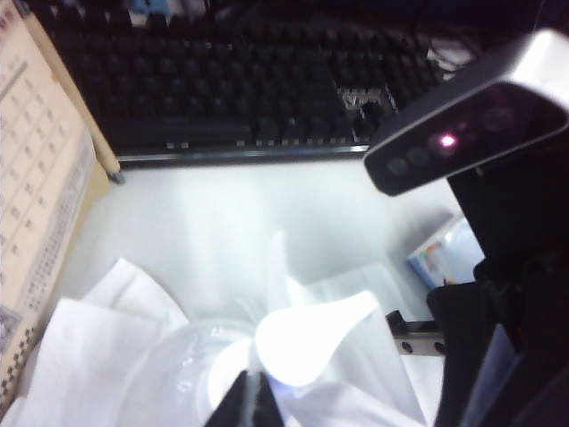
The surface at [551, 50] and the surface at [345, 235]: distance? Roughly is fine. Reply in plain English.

approx 243 millimetres

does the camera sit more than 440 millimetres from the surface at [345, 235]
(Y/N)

N

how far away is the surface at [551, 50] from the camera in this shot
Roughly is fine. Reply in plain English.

Close to 110 millimetres.

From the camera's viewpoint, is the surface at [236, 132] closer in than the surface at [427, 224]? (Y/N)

Y

